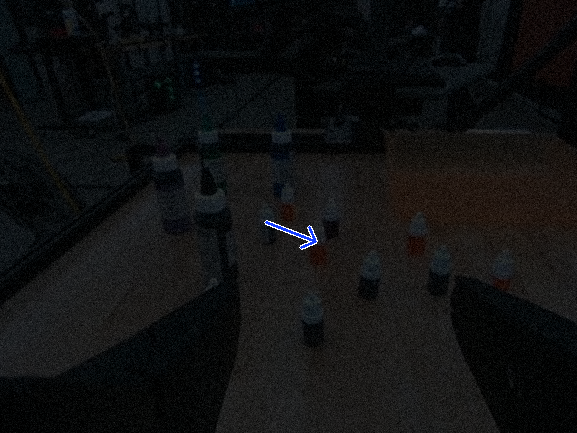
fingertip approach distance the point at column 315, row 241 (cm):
28.5
